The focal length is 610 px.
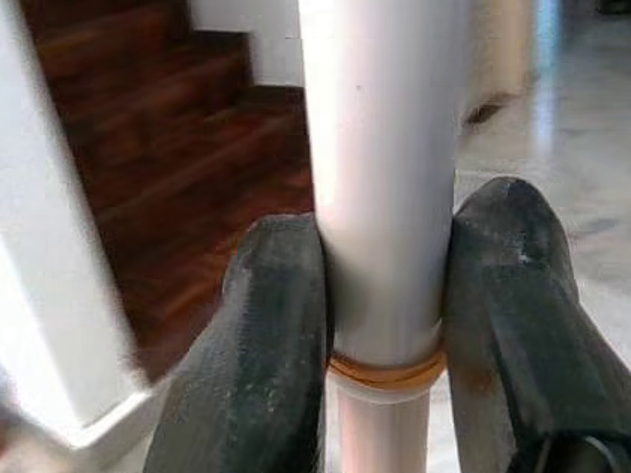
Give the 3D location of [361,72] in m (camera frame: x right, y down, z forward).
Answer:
(0.005, -0.019, 0.070)

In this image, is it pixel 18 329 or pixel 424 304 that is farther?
pixel 18 329

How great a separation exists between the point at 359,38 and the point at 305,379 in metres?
0.038

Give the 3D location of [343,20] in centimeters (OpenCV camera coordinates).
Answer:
(0.3, -2.4, 6.7)

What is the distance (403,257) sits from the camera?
0.085 metres

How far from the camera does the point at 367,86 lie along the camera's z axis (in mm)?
70

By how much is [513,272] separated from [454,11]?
0.108ft

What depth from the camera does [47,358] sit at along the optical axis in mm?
1015

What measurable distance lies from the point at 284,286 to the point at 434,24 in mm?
36

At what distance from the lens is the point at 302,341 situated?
6.9 cm

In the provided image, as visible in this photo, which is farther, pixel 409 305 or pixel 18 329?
pixel 18 329

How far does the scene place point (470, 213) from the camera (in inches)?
3.62

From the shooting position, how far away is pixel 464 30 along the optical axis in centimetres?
7.1

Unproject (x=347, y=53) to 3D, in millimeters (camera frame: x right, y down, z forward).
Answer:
(4, -21, 69)

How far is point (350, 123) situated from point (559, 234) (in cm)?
3.8

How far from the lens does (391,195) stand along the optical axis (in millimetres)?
78

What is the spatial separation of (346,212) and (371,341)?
24 millimetres

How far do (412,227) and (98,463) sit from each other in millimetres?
1192

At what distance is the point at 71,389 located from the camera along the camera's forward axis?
3.486 ft

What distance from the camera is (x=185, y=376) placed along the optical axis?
67 mm
